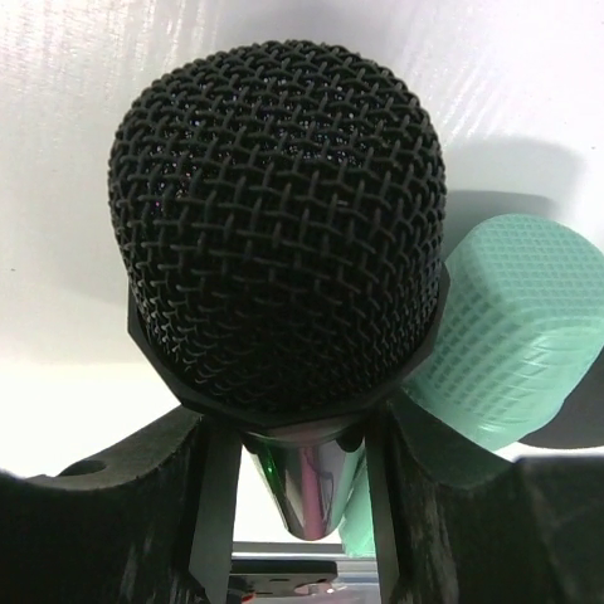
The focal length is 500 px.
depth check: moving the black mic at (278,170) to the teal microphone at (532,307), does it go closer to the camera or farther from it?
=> Farther
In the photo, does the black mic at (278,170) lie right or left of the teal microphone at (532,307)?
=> Left
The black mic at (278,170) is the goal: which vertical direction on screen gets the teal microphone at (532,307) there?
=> Up
